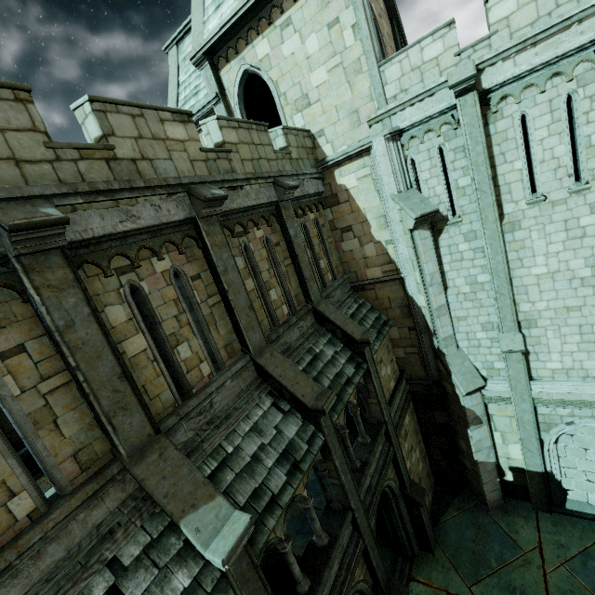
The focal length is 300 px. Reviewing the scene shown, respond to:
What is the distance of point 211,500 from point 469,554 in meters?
11.7

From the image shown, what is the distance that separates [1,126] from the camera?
4.04 m

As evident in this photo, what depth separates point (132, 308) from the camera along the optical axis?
531 cm

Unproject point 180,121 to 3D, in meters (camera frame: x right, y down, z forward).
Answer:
(-2.54, -3.84, 6.48)

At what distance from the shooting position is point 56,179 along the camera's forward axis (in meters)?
4.46

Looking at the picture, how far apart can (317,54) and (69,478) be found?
1297 cm

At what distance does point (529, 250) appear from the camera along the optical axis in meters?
9.27

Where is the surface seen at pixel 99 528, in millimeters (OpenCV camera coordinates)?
(-2942, 3440, 4430)

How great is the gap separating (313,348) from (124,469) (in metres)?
5.57

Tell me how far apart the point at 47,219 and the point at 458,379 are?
39.4 feet

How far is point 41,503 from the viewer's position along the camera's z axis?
4.00 m

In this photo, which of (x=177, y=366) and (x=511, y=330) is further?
(x=511, y=330)

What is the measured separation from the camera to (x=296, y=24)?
33.2 feet

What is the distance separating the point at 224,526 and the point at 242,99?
1405 centimetres

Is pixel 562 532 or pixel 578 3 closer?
pixel 578 3

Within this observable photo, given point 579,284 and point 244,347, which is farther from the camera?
point 579,284

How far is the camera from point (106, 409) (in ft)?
14.9

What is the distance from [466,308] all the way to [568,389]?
3.87 meters

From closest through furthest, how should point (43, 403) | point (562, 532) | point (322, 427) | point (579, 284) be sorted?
point (43, 403) → point (322, 427) → point (579, 284) → point (562, 532)

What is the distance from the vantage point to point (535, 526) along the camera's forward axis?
11.1 meters

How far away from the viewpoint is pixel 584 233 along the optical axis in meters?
8.50

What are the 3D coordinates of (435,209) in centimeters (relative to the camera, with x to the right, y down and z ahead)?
(443, -282, 955)

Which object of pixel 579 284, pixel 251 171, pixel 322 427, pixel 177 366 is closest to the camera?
pixel 177 366
